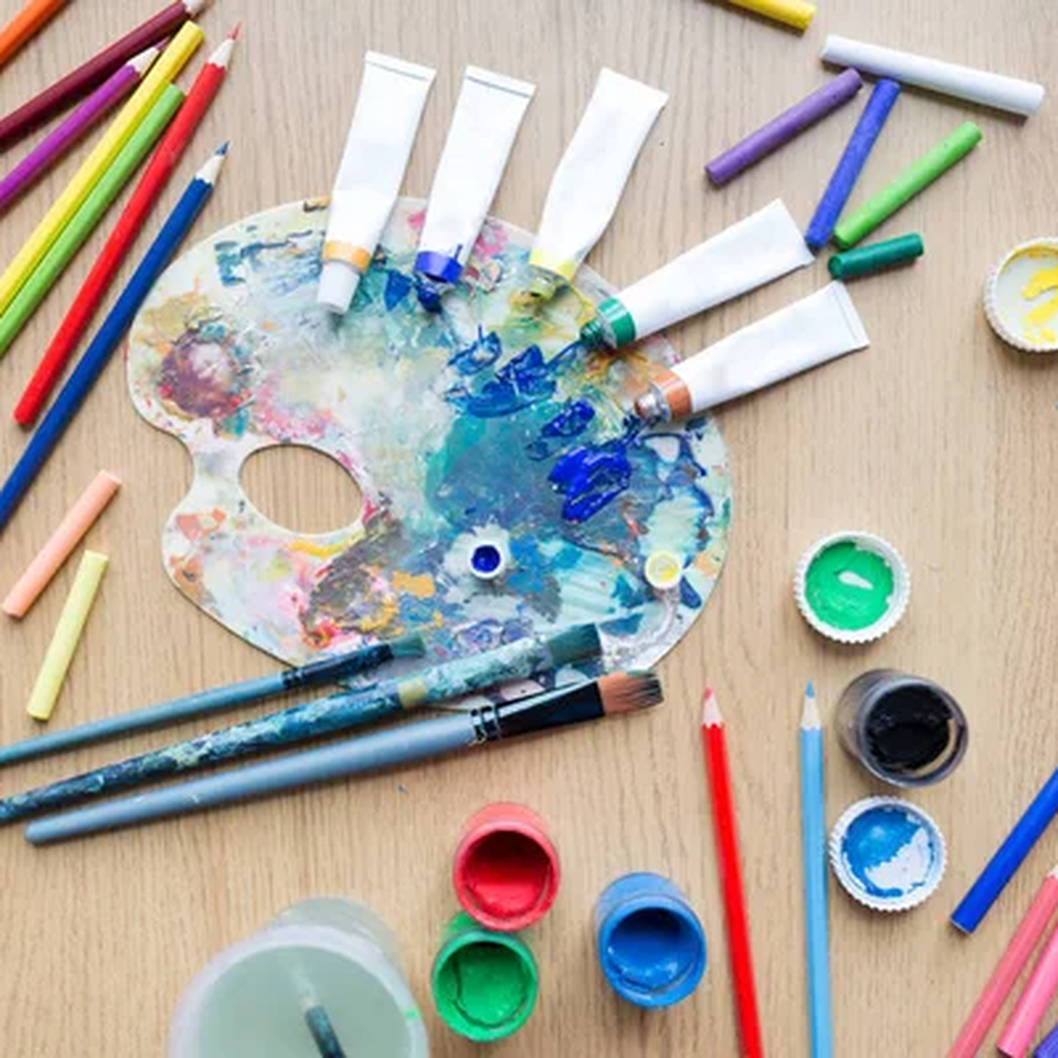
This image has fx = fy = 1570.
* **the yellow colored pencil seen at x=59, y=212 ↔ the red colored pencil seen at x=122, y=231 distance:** 0.026 metres.
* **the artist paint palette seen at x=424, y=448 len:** 0.228 metres.
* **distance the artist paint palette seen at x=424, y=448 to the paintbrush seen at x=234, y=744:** 0.128 metres.
